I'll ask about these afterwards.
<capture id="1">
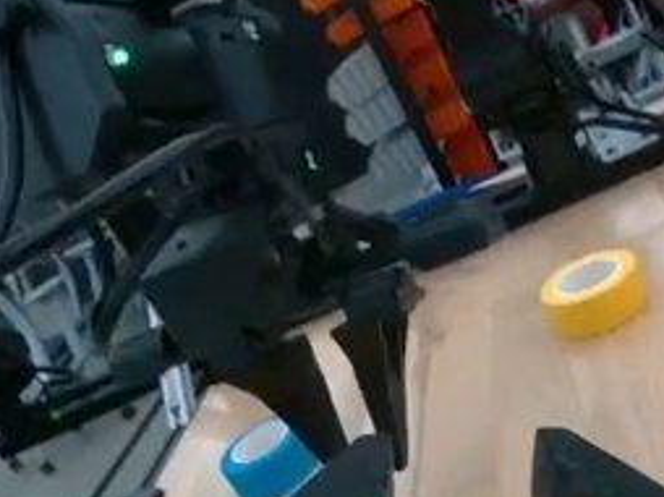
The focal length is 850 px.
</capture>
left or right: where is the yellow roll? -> right
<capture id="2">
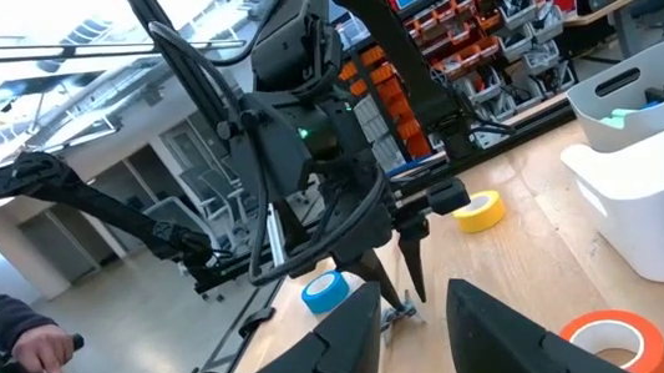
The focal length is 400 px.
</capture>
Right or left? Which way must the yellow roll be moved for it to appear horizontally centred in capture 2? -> left
